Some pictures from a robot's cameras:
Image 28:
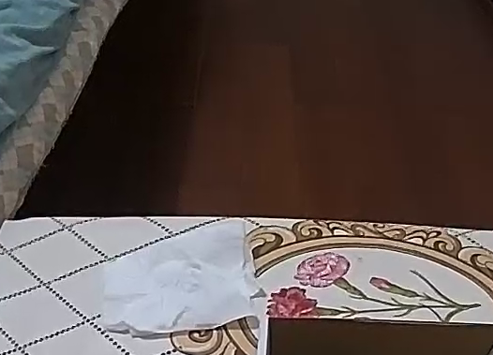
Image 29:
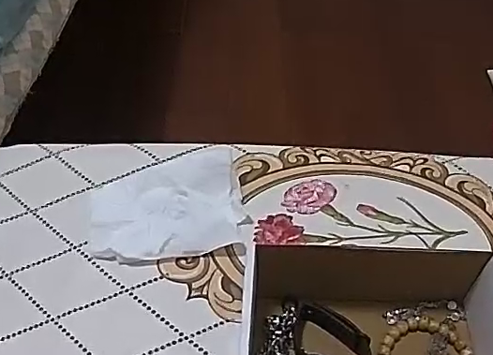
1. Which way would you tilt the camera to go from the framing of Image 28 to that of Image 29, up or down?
down
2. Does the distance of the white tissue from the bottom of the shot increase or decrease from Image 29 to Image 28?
decrease
